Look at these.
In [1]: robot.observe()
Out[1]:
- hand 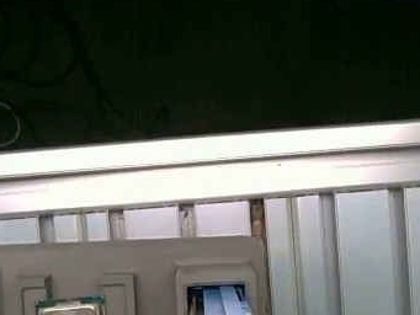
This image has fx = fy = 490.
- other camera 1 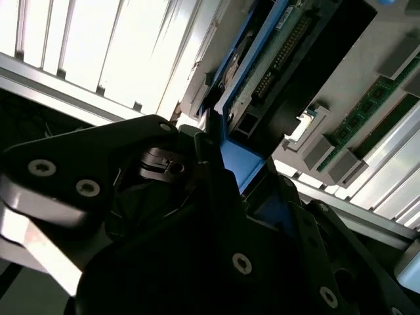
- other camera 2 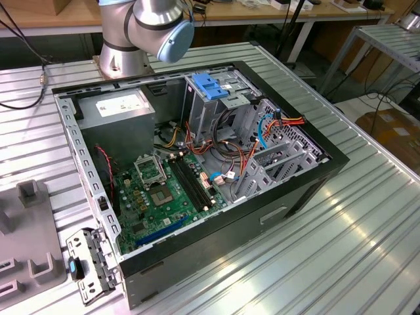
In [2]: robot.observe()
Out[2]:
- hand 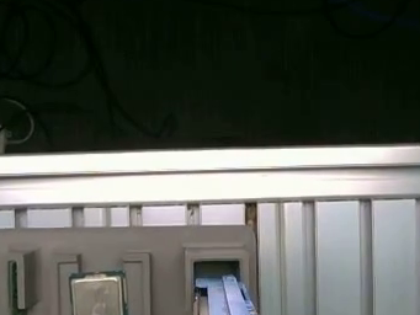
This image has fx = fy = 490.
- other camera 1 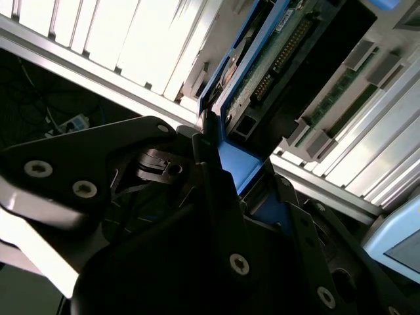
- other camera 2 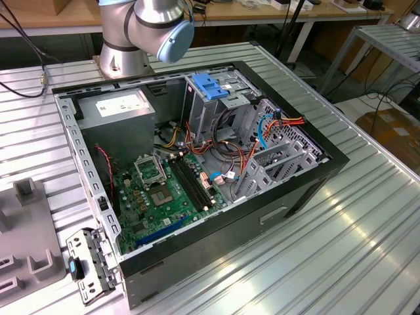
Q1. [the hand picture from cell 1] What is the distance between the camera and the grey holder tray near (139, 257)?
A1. 26.3 cm

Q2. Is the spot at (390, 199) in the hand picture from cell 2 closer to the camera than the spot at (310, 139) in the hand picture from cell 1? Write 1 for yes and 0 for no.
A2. 0

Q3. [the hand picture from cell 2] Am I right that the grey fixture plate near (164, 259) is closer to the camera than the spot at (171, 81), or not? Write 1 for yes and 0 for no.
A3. 1

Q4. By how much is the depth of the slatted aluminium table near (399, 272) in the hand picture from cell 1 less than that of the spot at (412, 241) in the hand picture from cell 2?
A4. 6.3 cm

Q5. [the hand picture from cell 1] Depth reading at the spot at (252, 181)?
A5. 27.7 cm

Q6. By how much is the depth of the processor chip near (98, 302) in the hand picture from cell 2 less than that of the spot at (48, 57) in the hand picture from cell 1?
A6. 80.7 cm

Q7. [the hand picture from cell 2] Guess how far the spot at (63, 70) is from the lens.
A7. 117.9 cm

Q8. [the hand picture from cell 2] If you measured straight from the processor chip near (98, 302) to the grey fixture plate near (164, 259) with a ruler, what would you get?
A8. 5.1 cm

